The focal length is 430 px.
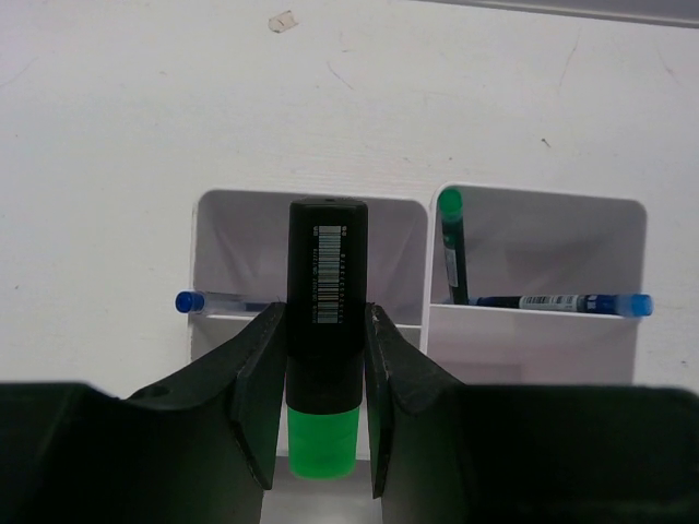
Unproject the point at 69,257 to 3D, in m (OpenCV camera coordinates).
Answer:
(-0.190, -0.006, 0.298)

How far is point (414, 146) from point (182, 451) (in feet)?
1.10

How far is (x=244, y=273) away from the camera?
212mm

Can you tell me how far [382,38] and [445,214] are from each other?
0.30 metres

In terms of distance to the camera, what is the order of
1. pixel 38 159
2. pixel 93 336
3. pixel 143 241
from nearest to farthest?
1. pixel 93 336
2. pixel 143 241
3. pixel 38 159

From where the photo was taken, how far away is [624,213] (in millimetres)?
188

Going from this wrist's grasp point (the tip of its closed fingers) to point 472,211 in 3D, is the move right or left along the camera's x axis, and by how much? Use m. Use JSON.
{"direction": "right", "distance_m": 0.064}

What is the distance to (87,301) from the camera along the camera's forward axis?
0.29 meters

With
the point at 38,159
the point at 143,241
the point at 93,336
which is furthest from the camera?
the point at 38,159

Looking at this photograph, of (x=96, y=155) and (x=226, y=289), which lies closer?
(x=226, y=289)

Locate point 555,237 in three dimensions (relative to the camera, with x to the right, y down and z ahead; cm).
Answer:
(10.4, -1.4, 20.7)

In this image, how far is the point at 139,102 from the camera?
1.169 ft

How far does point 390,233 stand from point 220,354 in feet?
0.37

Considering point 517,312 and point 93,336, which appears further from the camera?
point 93,336

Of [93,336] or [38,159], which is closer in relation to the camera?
[93,336]

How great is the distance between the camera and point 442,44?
16.09 inches

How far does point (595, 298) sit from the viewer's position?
0.19 m

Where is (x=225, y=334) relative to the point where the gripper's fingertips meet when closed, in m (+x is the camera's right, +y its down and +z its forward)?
(-0.043, 0.012, 0.031)

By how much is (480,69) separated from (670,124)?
179 mm

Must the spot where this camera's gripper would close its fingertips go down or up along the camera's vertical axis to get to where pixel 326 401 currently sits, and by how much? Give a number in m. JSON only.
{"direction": "down", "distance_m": 0.028}

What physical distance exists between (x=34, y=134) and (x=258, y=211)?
0.27 meters

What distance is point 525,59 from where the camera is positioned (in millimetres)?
408

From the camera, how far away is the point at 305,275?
0.14 meters

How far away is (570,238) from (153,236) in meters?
0.27

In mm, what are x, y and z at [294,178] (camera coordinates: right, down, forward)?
(-37, -69, 336)

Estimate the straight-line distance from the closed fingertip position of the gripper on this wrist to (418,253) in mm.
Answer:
55

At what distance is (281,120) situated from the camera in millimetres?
358
